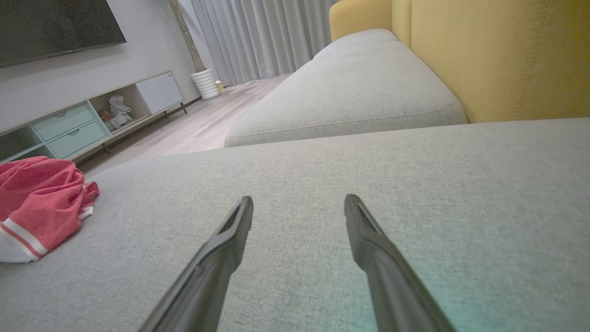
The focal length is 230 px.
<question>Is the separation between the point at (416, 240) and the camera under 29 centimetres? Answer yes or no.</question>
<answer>yes</answer>
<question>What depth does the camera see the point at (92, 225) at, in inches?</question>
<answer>~10.1 inches</answer>
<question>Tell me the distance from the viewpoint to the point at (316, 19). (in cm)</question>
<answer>~303.6 centimetres</answer>
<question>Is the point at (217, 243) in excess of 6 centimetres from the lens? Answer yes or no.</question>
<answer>yes</answer>
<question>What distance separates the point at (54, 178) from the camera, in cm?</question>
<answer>~28.3 centimetres</answer>
